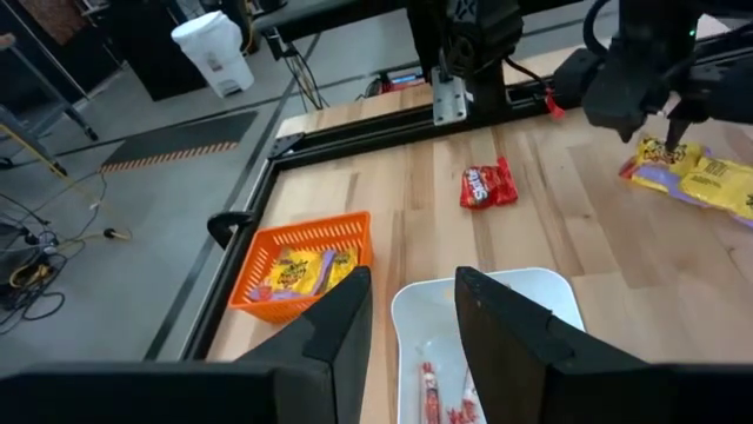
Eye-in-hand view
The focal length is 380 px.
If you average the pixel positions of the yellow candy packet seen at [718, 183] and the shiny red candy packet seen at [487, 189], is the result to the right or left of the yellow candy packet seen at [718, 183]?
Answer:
left
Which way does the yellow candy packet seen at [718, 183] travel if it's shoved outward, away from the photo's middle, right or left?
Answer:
right
